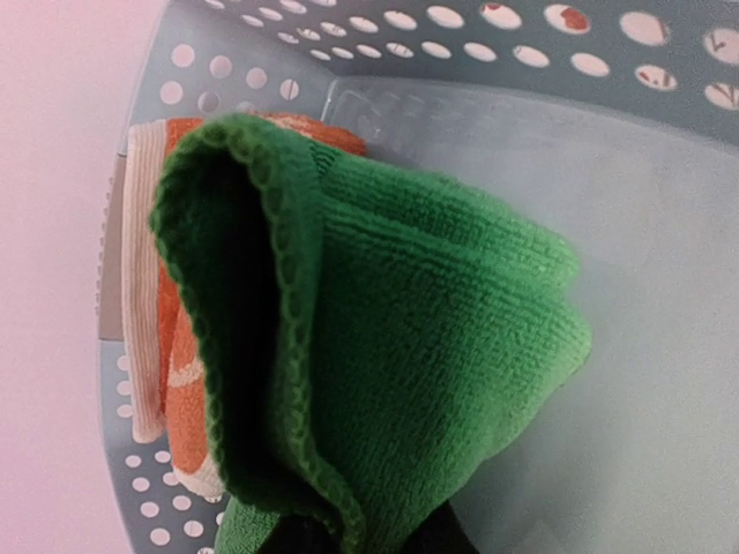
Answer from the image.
Which side of the image would the green towel at (427, 331) move toward on its way to the cloth at (168, 401), the left or the right?
1: right 2: left
Answer: 2
In this image, which way should the gripper move vertically to get farther from the green towel at (427, 331)? Select up or down.
1: down 2: up
Answer: 1
For the cloth at (168, 401) to reach the green towel at (427, 331), which depth direction relative to the camera is needed: farther or closer?
1: closer 2: farther
Answer: 1
